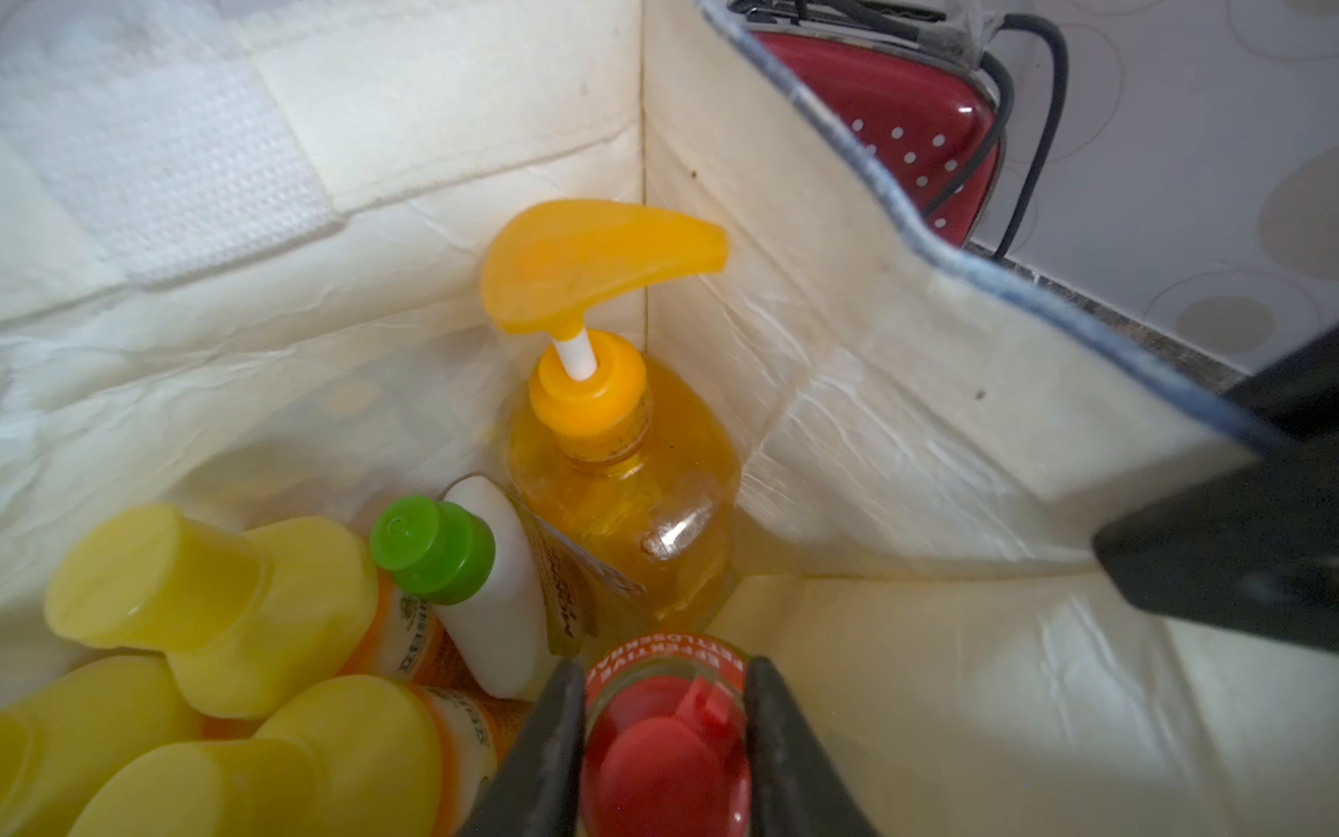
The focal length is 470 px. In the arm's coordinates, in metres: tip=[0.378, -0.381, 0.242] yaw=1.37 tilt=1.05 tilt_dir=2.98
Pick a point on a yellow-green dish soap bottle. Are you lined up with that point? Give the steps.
Yellow-green dish soap bottle: at (663, 761)
Going straight down, the gripper lands at: (664, 682)
Error right in the image ≈ 0.001 m
Error up in the image ≈ -0.012 m
Image right, in the arm's axes = (cos(yaw), sin(yaw)) = (cos(1.37), sin(1.37)) = (0.199, 0.980)
Image up, in the arm's axes = (-sin(yaw), cos(yaw)) = (-0.980, 0.199)
Move = error right * image right + error up * image up = 0.001 * (0.199, 0.980) + (-0.012) * (-0.980, 0.199) = (0.012, -0.001) m
Target = tip + move = (0.378, -0.381) + (0.012, -0.001) = (0.390, -0.382) m
Distance to move = sqrt(0.012^2 + (-0.001)^2) = 0.012 m
Lined up (within 0.02 m)? 0.012 < 0.02, so yes
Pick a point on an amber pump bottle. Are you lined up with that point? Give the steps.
Amber pump bottle: at (623, 478)
Going straight down, the gripper lands at: (664, 682)
Error right in the image ≈ -0.015 m
Error up in the image ≈ 0.060 m
Image right, in the arm's axes = (cos(yaw), sin(yaw)) = (cos(1.37), sin(1.37)) = (0.199, 0.980)
Image up, in the arm's axes = (-sin(yaw), cos(yaw)) = (-0.980, 0.199)
Move = error right * image right + error up * image up = -0.015 * (0.199, 0.980) + 0.060 * (-0.980, 0.199) = (-0.062, -0.003) m
Target = tip + move = (0.378, -0.381) + (-0.062, -0.003) = (0.316, -0.384) m
Distance to move = sqrt((-0.062)^2 + (-0.003)^2) = 0.062 m
Lined up (within 0.02 m)? 0.062 >= 0.02, so no
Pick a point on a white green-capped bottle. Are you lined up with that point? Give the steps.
White green-capped bottle: at (494, 579)
Going straight down, the gripper lands at: (664, 682)
Error right in the image ≈ -0.065 m
Error up in the image ≈ 0.037 m
Image right, in the arm's axes = (cos(yaw), sin(yaw)) = (cos(1.37), sin(1.37)) = (0.199, 0.980)
Image up, in the arm's axes = (-sin(yaw), cos(yaw)) = (-0.980, 0.199)
Move = error right * image right + error up * image up = -0.065 * (0.199, 0.980) + 0.037 * (-0.980, 0.199) = (-0.049, -0.056) m
Target = tip + move = (0.378, -0.381) + (-0.049, -0.056) = (0.329, -0.437) m
Distance to move = sqrt((-0.049)^2 + (-0.056)^2) = 0.074 m
Lined up (within 0.02 m)? 0.074 >= 0.02, so no
